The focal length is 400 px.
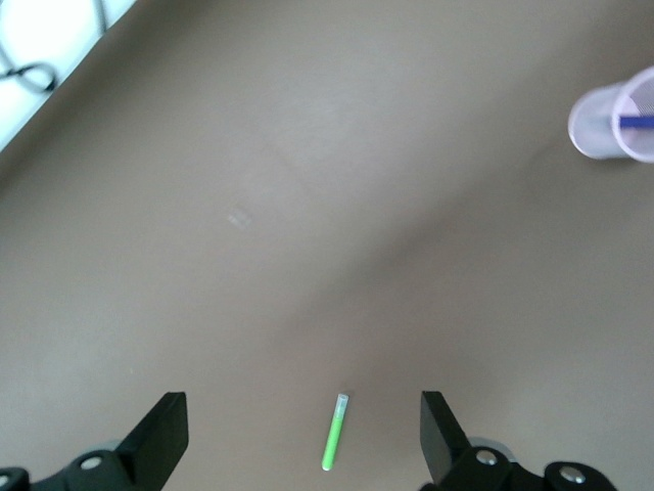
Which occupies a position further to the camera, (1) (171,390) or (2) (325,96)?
(1) (171,390)

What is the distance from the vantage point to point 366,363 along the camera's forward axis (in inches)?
22.98

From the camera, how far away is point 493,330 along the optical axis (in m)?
0.558

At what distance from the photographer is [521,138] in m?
0.496

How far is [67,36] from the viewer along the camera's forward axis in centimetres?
47.3

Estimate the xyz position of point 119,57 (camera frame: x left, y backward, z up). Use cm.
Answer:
(27.2, -50.5, 24.7)

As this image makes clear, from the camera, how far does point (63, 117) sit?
52.8 cm

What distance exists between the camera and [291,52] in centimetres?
49.0

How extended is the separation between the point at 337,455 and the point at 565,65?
630mm

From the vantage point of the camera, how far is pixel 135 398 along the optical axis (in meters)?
0.626

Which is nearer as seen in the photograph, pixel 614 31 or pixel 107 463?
pixel 107 463

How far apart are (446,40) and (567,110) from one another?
0.174 m

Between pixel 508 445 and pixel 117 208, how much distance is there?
0.676 meters

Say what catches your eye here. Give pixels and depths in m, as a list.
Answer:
- cup (615,121): 0.415 m
- green pen (333,431): 0.607 m

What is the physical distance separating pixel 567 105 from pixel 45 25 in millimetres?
629

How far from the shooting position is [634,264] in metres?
0.523

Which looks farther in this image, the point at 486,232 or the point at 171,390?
the point at 171,390

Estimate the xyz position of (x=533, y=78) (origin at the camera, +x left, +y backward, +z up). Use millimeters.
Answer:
(-248, -479, 209)
